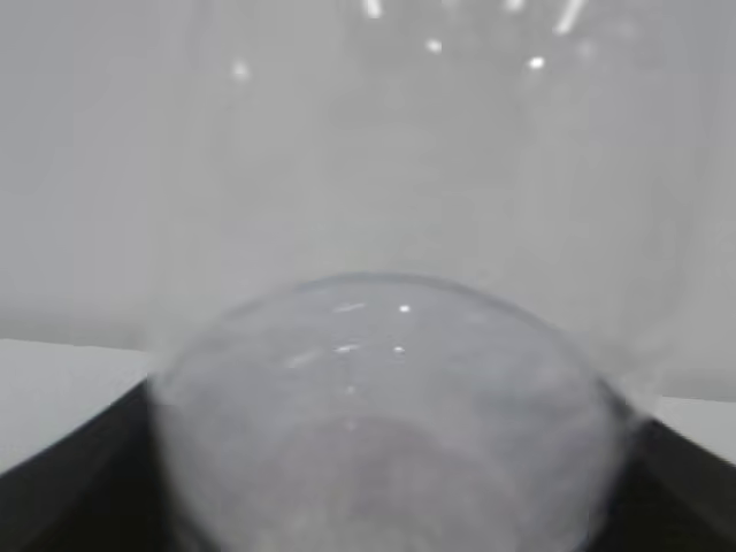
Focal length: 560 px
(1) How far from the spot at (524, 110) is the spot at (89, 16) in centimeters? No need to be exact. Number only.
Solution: 18
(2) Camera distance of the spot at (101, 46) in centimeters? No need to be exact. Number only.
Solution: 24
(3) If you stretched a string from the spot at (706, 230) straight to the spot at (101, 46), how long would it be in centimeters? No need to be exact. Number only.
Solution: 27
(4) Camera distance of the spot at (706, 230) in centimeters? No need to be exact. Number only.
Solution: 25
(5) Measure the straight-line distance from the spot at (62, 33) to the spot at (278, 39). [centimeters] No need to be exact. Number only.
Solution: 9
